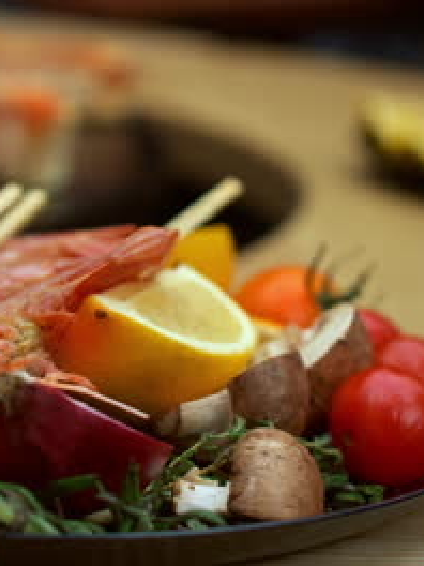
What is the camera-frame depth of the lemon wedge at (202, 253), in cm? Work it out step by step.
Opposite edges: (173, 248), (234, 276)
Physical size across the line of sight ≈ 2.3 cm
Size in the image = √((234 − 173)² + (276 − 248)²) = 67 px
Focal length ≈ 2580 px
Depth = focal length × physical size ÷ size in the image = 2580 × 2.3 ÷ 67 = 88.6 cm
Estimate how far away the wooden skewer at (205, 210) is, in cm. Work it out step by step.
Opposite edges: (176, 231), (240, 180)
Physical size across the line of sight ≈ 2.8 cm
Size in the image = √((240 − 176)² + (231 − 180)²) = 82 px
Depth = focal length × physical size ÷ size in the image = 2580 × 2.8 ÷ 82 = 88.1 cm
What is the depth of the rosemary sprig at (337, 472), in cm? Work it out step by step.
Opposite edges: (323, 433), (350, 507)
Physical size across the line of sight ≈ 2.4 cm
Size in the image = √((350 − 323)² + (507 − 433)²) = 79 px
Depth = focal length × physical size ÷ size in the image = 2580 × 2.4 ÷ 79 = 78.4 cm
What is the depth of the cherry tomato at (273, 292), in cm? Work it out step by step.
Opposite edges: (237, 290), (322, 290)
Physical size across the line of sight ≈ 3.0 cm
Size in the image = 322 − 237 = 85 px
Depth = focal length × physical size ÷ size in the image = 2580 × 3.0 ÷ 85 = 91.1 cm
